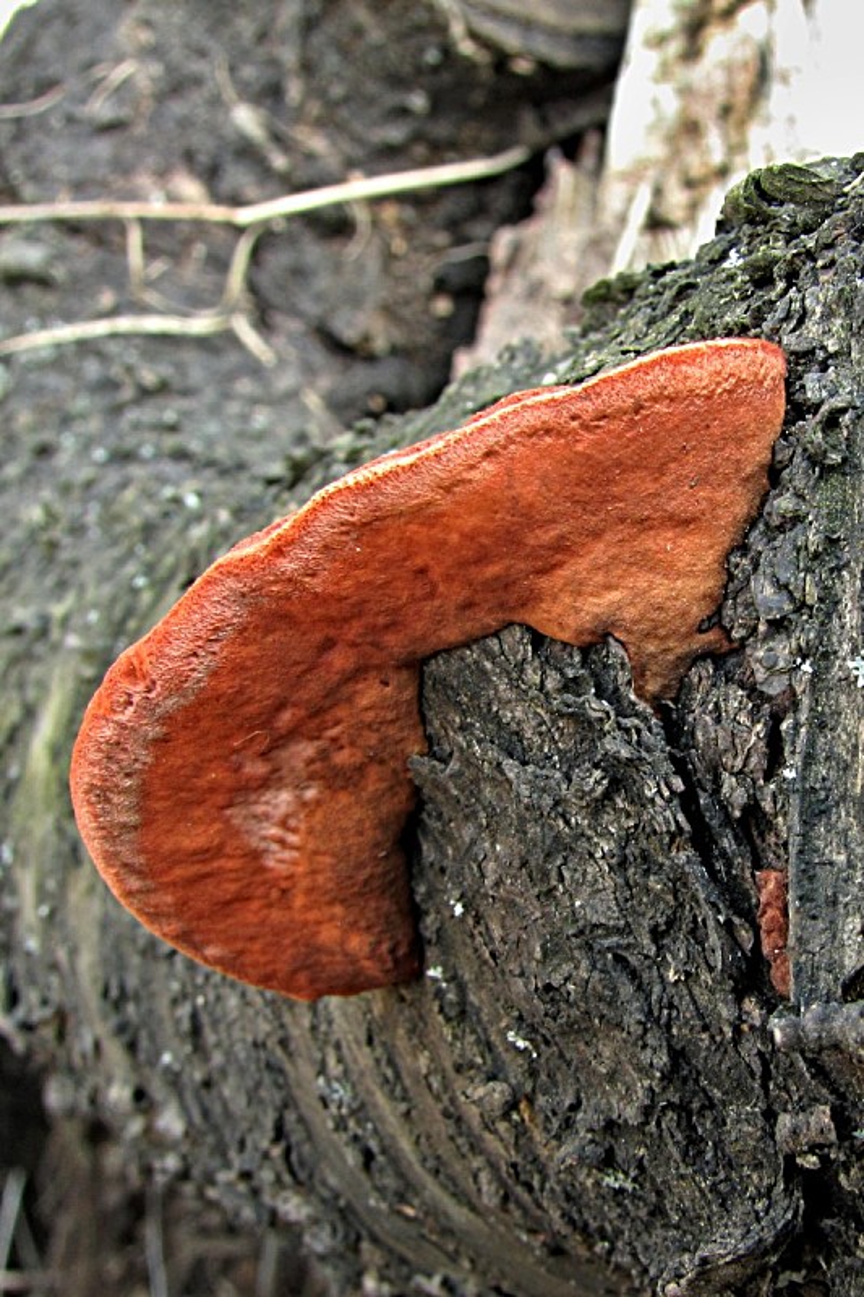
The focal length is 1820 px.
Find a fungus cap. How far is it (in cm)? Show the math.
Position in the image: (354, 621)
Endpoints: (115, 894), (767, 344)
Apparent size = √((767 - 115)² + (894 - 344)²) = 853 px
Real size ≈ 7.5 cm
Distance = focal length × real size / apparent size = 1820 × 7.5 / 853 = 16.0 cm
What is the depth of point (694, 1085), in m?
0.166
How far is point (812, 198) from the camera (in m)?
0.170
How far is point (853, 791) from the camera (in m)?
0.156
